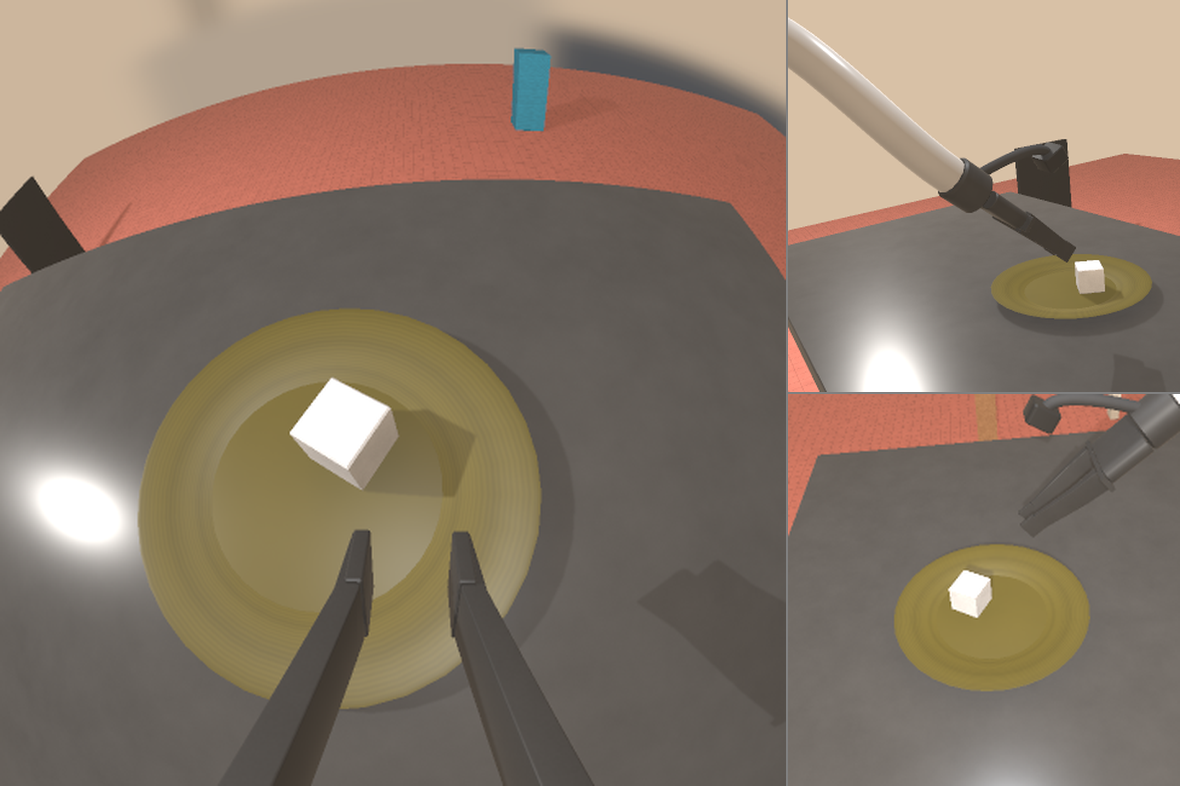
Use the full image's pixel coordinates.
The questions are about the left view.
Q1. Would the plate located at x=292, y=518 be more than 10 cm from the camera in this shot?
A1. yes

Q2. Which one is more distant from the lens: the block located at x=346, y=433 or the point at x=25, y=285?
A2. the point at x=25, y=285

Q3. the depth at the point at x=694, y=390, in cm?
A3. 24.1 cm

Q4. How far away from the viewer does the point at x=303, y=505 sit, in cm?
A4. 23.6 cm

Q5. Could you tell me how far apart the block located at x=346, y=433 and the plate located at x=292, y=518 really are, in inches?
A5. 2.7 in

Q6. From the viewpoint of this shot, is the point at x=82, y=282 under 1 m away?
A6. yes

